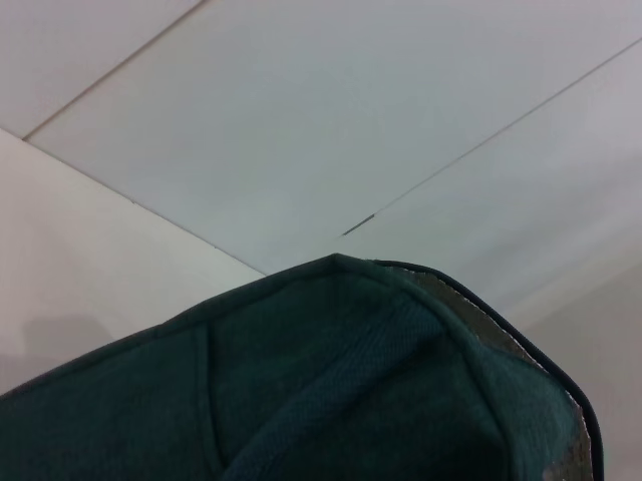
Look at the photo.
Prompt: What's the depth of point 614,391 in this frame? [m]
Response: 1.636 metres

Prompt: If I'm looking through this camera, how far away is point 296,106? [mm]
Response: 499 millimetres

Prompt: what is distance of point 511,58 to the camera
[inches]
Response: 22.7 inches

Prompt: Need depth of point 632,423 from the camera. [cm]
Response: 160.8 centimetres

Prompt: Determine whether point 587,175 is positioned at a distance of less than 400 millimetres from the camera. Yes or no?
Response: no

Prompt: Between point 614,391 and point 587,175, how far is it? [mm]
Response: 960 millimetres

